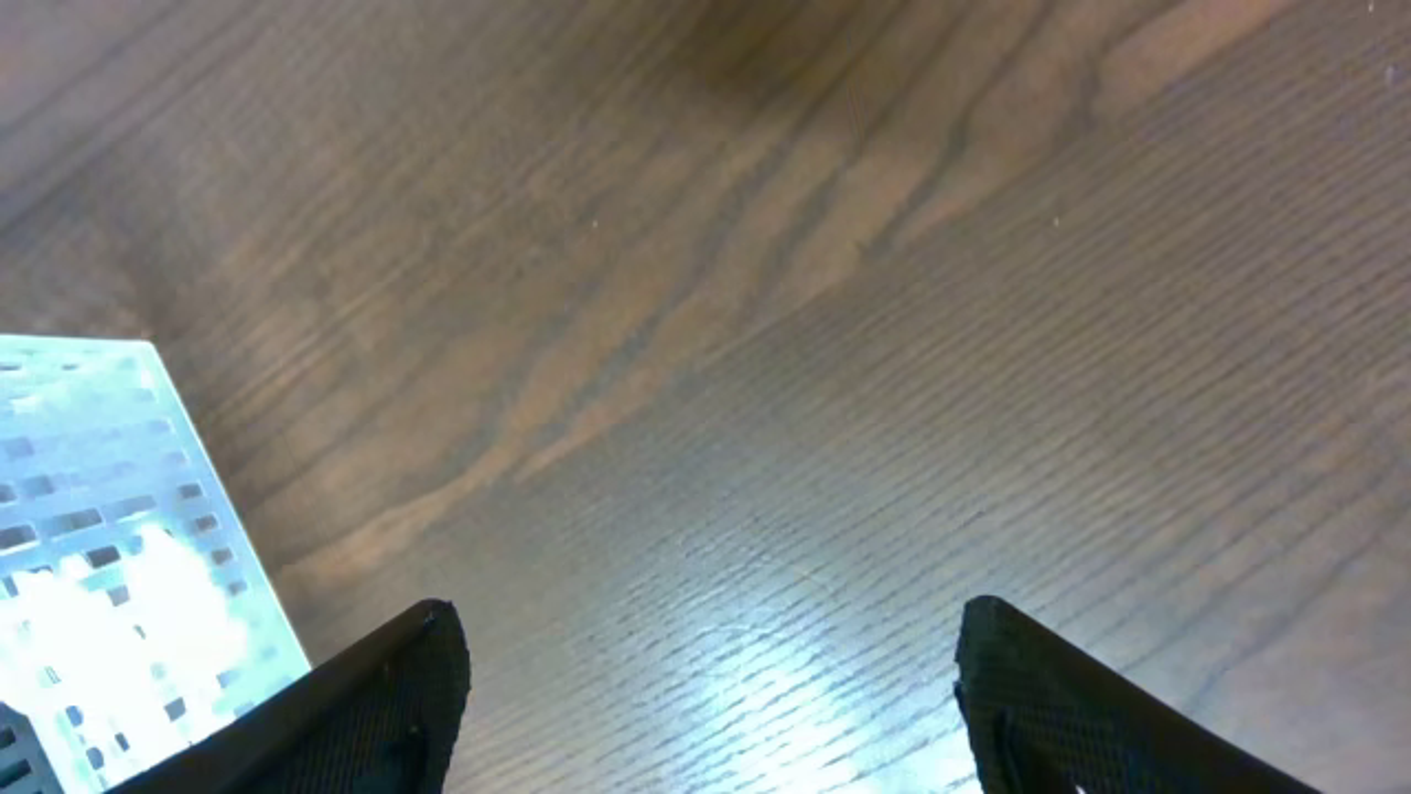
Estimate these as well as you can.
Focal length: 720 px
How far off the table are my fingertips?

14.8 centimetres

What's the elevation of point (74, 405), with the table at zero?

3.6 centimetres

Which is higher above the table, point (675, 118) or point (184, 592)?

point (184, 592)

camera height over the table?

23.7 centimetres

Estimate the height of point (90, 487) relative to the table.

4.5 centimetres

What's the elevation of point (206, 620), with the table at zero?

2.6 centimetres

